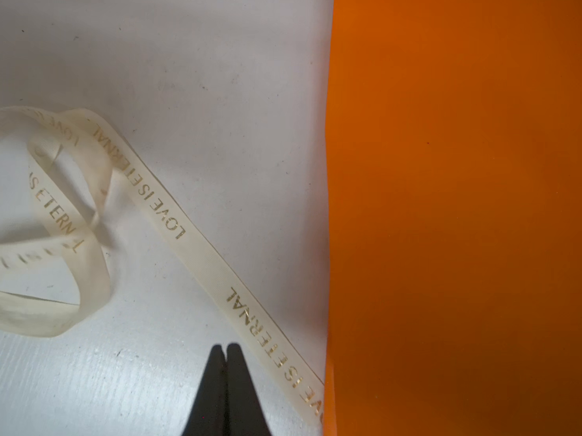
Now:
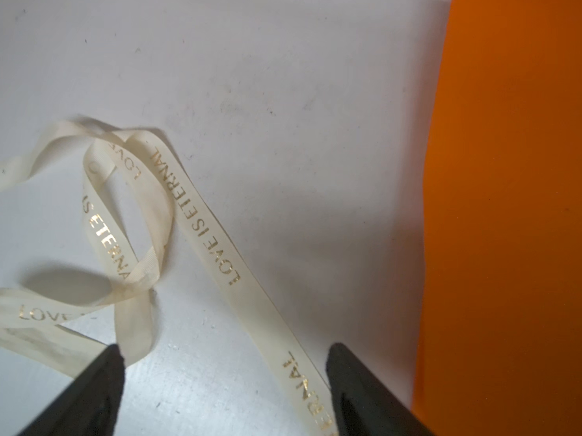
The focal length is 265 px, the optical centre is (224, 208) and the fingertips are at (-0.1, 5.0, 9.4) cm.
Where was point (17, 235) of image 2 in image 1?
out of view
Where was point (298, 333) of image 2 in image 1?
[238, 271]
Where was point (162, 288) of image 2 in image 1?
[115, 249]
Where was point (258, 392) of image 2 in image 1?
[208, 325]
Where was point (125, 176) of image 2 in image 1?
[71, 152]
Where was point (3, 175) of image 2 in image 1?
out of view
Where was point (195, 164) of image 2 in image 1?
[138, 137]
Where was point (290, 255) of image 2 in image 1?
[227, 206]
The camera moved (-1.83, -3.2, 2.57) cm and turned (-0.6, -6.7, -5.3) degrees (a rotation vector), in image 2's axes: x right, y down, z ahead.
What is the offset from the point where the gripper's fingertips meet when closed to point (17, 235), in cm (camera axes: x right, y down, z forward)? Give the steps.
In image 1: out of view, so can't triangulate
Estimated depth ≈ 21.1 cm
Right of the camera ≈ -16.6 cm
Down from the camera ≈ 2.0 cm
Offset = (right, down, depth) − fingertips = (-16.6, 2.0, 21.1) − (-0.1, 5.0, 9.4) = (-16.5, -3.0, 11.7) cm
Between the fingers? no
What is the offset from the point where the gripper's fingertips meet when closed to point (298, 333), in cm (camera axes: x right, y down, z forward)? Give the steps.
In image 1: (238, 271)
Lens distortion: small
Without the rotation = (238, 271) rotated by (0.6, 6.7, 5.3) degrees = (263, 271)
Shift in y = 271 − 333 = -62 px
Pixels from centre = 271 − 208 = 63 px
Depth = (focal length × move down − pixels from centre × move ahead) / shift = (265 × (-3.2) − 63 × 2.57) / (-62) = (-848 − 161.91) / (-62) = -1009.91 / (-62) = 16.3 cm
Right of the camera ≈ 4.5 cm
Down from the camera ≈ 7.2 cm
Offset = (right, down, depth) − fingertips = (4.5, 7.2, 16.3) − (-0.1, 5.0, 9.4) = (4.6, 2.2, 6.9) cm
Between the fingers? no
